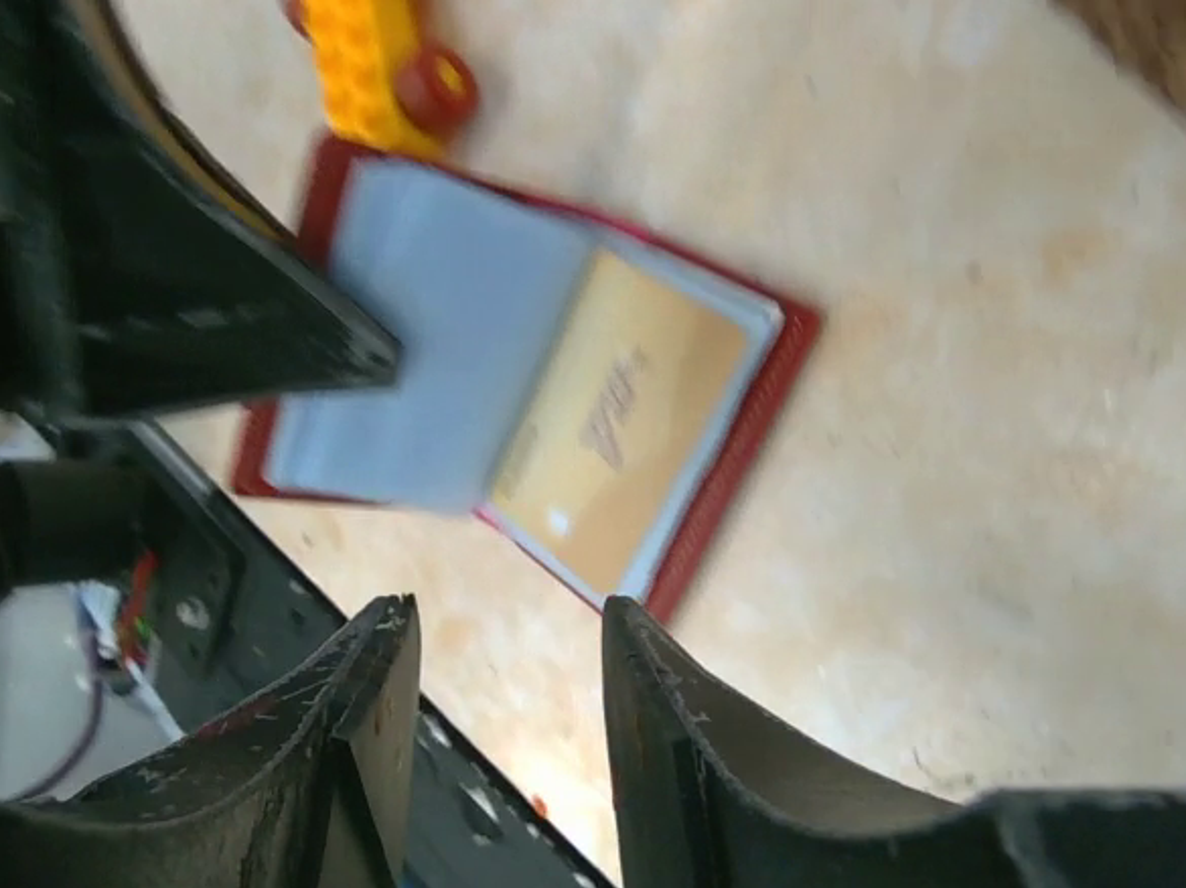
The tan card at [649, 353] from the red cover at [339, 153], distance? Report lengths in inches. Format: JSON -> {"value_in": 3.7}
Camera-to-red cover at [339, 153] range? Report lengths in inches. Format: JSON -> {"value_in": 8.2}
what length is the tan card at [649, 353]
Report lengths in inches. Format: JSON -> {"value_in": 3.3}
